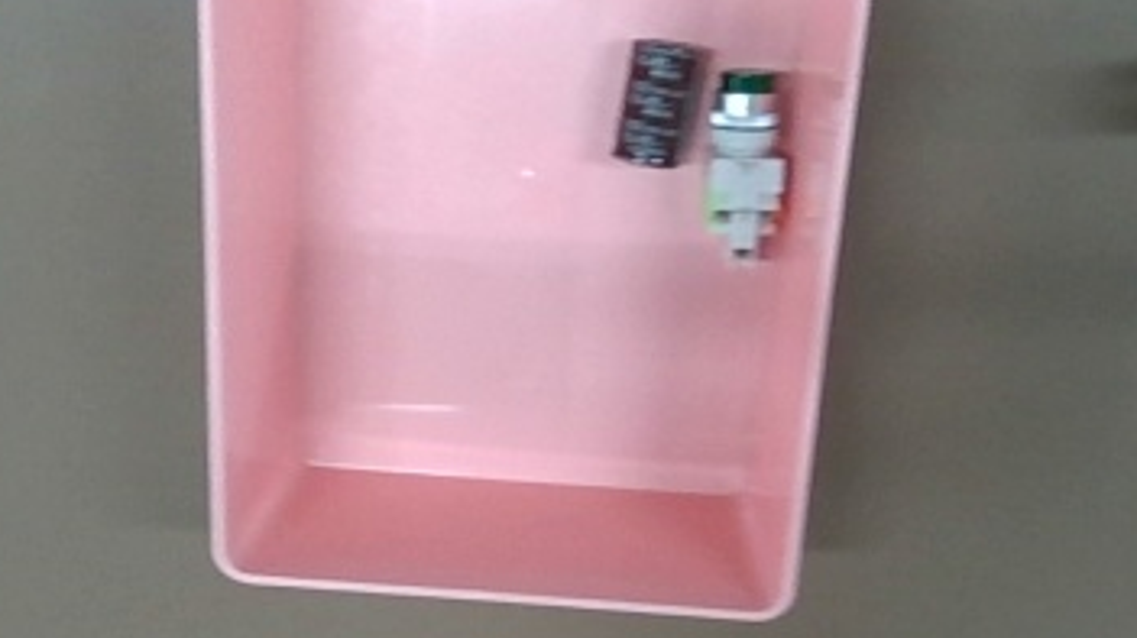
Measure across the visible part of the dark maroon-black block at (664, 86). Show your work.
Actual size ≈ 5.3 cm
Endpoints: (650, 165), (672, 44)
Size in the image = sqrt((672 - 650)^2 + (165 - 44)^2) = 123 px
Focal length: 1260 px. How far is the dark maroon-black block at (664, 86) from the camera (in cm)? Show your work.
Distance = focal length * actual size / size in the image = 1260 * 5.3 / 123 = 54.3 cm
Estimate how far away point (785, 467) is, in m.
0.53
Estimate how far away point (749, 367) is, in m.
0.60
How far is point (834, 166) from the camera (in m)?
0.47
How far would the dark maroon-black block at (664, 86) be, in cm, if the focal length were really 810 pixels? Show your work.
Distance = focal length * actual size / size in the image = 810 * 5.3 / 123 = 34.9 cm
